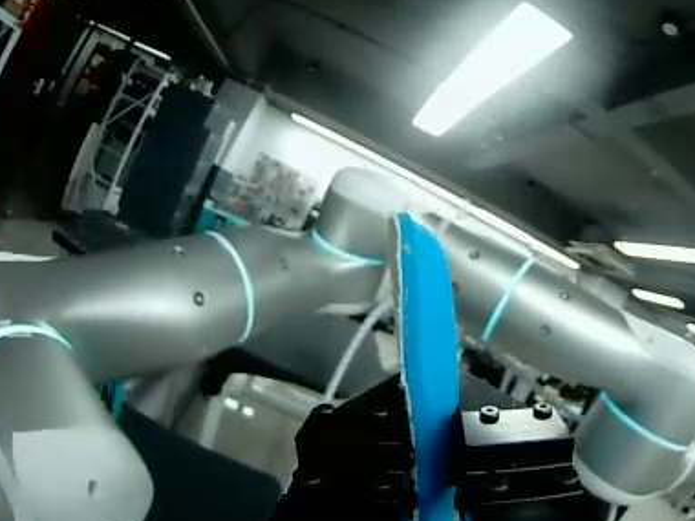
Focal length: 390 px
The camera's distance to the spot at pixel [686, 6] comes out to 1.07 meters.
From where the picture was taken, the spot at pixel [381, 63] is about 3.48 meters away.
Comparing the spot at pixel [249, 75] and the spot at pixel [598, 72], the smaller distance from the camera belongs to the spot at pixel [598, 72].
